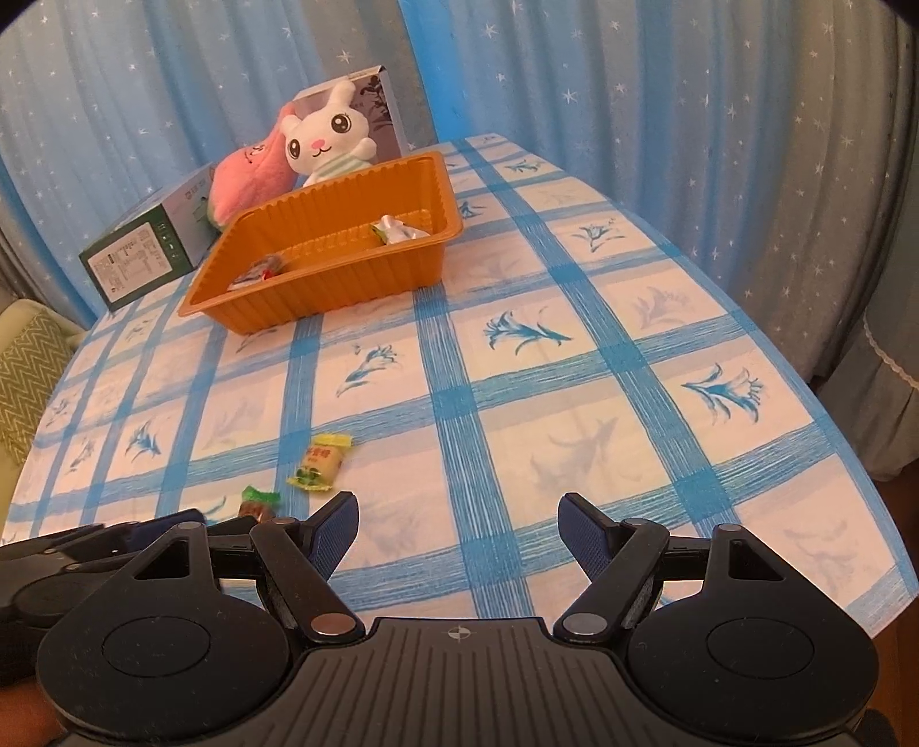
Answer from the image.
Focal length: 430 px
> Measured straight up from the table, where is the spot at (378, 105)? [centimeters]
12.8
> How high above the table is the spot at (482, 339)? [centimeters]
0.0
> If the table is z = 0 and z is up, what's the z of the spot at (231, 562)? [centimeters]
13.9
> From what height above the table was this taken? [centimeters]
21.0
